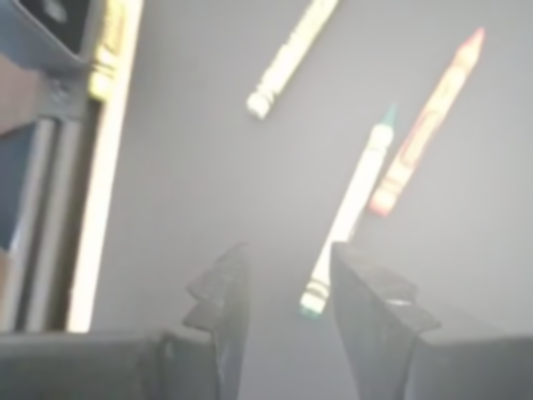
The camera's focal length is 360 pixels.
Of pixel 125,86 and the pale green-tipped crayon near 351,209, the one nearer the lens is the pale green-tipped crayon near 351,209.
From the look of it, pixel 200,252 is 15.0 centimetres from the camera.
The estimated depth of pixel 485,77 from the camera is 15.8 centimetres.
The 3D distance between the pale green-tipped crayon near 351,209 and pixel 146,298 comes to 9.1 centimetres.
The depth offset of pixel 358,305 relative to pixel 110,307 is -6.7 centimetres.
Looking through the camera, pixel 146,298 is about 14.8 centimetres away.
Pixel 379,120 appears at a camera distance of 15.7 centimetres.
